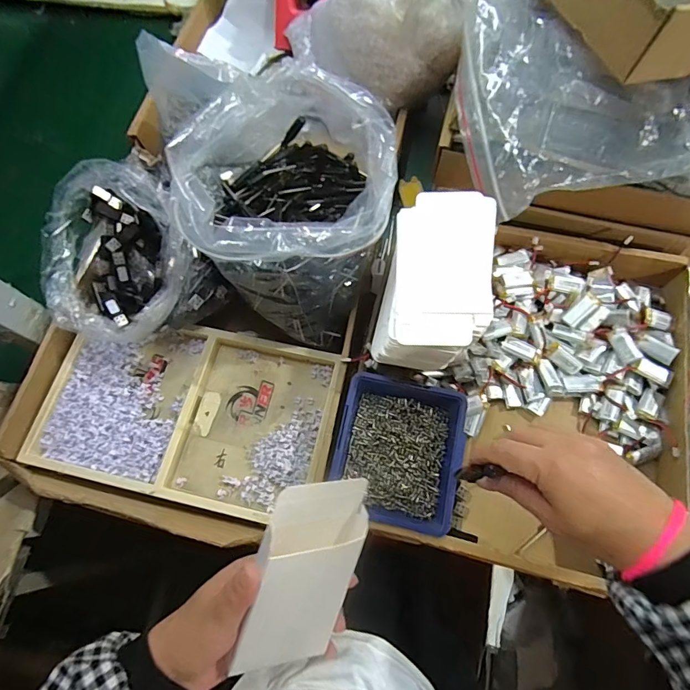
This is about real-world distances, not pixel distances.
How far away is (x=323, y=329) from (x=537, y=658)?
867mm

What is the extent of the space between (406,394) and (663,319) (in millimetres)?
306

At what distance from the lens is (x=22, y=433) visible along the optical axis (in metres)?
0.466

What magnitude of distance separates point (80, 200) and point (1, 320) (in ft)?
0.521

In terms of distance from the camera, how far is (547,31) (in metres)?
0.418

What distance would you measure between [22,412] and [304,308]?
33.2 centimetres

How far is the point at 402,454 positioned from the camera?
0.447 m

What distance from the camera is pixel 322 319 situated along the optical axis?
472mm

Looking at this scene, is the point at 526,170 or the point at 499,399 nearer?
the point at 526,170

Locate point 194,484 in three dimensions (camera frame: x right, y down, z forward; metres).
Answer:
(-0.167, 0.155, 0.466)

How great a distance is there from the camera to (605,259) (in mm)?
502

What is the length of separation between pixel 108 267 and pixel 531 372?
0.525 m

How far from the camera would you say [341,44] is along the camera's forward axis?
53.5 centimetres

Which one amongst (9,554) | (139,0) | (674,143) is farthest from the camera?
(139,0)

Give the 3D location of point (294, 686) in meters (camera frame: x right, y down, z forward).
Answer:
(-0.037, 0.250, 0.307)

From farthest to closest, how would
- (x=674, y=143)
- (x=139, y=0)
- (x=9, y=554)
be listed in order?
1. (x=139, y=0)
2. (x=9, y=554)
3. (x=674, y=143)

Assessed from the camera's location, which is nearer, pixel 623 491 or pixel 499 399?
pixel 623 491

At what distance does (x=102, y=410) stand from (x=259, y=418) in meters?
0.183

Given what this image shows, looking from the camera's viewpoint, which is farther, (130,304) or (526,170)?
(130,304)

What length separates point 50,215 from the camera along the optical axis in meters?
0.470

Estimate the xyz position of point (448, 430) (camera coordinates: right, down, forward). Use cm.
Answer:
(10.9, 9.0, 44.3)

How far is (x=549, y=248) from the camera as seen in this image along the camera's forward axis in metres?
0.528

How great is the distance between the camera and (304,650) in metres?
0.299
